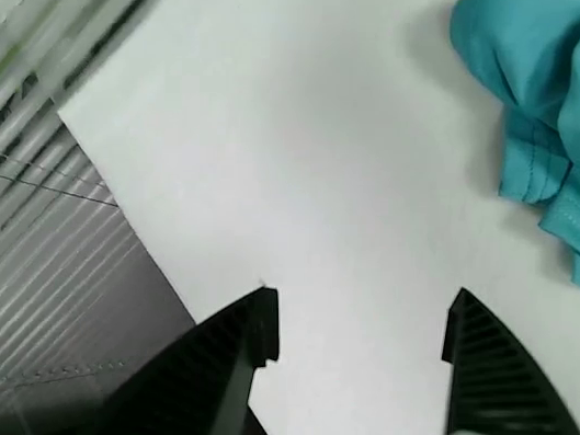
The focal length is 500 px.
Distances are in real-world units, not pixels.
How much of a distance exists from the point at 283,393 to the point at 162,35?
197mm

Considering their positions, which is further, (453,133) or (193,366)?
(453,133)

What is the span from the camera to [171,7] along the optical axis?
0.27m

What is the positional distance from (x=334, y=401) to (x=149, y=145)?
6.32 inches

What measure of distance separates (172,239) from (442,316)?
0.448 feet

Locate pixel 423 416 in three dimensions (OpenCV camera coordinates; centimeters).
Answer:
(5.7, 8.5, 21.2)

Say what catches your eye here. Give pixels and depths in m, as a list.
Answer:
- teal shirt [568, 113]: 0.178 m

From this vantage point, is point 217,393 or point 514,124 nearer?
point 217,393

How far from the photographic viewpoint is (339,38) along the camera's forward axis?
24.3cm

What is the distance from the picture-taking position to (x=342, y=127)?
237mm

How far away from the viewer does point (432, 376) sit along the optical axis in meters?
0.21

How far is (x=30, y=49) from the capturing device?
0.26m

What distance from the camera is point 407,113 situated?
0.23 m

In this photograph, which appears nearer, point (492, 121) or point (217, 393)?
point (217, 393)

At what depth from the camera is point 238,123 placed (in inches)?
9.99

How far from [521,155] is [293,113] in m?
0.10

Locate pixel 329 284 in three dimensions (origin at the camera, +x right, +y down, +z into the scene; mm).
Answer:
(18, 31, 230)

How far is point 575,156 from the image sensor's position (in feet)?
0.60
